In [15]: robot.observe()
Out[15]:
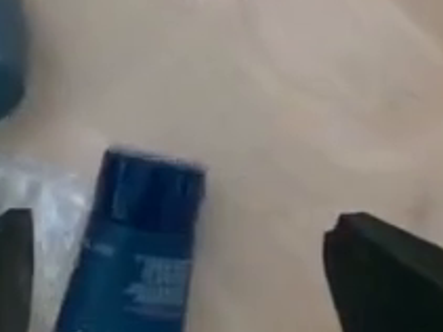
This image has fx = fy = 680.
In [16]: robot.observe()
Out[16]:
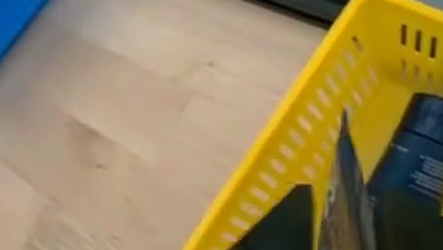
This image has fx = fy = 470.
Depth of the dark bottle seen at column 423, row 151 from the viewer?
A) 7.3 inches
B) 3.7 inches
A)

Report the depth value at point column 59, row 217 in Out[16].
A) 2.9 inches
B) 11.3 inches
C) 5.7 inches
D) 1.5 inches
B)

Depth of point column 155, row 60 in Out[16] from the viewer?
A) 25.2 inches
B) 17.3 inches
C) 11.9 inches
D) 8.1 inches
C)

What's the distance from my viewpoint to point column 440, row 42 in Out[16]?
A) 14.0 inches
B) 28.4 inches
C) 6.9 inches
C)

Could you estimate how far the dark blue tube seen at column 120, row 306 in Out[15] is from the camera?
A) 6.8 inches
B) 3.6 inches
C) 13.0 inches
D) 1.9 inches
A)

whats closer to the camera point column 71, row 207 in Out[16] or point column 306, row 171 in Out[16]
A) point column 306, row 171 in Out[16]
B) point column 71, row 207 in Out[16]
A)

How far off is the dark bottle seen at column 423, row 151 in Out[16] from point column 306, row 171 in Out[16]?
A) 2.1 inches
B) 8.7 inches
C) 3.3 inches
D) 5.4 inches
A)

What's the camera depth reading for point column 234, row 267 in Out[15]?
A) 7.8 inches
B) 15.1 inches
A)

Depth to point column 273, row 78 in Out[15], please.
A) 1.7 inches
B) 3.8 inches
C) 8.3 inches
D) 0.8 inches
C)

